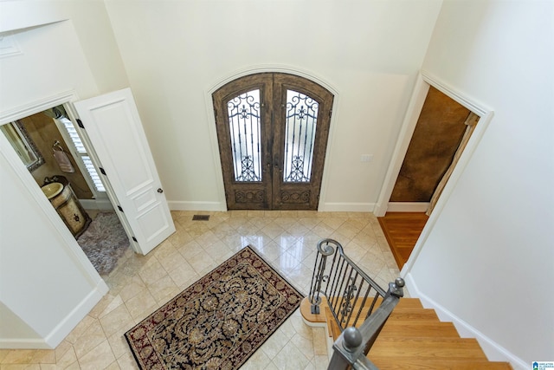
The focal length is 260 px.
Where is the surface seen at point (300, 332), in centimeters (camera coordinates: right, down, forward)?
(27, 166, 291)

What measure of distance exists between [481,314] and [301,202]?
2792 mm

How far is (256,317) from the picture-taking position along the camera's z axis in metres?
3.05

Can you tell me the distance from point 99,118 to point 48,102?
1.54 ft

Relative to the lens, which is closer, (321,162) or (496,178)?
(496,178)

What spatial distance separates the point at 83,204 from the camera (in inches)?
181

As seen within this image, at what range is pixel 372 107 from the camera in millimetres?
3582

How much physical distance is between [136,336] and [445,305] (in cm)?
335

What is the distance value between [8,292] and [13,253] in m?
0.36

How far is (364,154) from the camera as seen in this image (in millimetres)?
4016

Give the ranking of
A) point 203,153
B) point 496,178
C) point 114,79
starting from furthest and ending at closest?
1. point 203,153
2. point 114,79
3. point 496,178

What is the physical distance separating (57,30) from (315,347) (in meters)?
4.04

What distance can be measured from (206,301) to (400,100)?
3.67 metres

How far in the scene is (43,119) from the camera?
3.73 m

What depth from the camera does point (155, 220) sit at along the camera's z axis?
3832mm

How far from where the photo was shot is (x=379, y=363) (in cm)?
189

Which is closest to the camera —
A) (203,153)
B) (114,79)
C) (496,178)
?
(496,178)

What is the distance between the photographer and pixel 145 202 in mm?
3611

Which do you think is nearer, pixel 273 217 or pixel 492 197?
pixel 492 197

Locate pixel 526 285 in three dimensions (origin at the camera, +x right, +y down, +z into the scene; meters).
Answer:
(1.75, 0.70, 1.81)

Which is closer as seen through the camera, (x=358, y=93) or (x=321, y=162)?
(x=358, y=93)

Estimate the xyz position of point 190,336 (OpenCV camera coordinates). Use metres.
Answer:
(-0.97, 1.69, 2.88)

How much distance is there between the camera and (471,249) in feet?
7.79
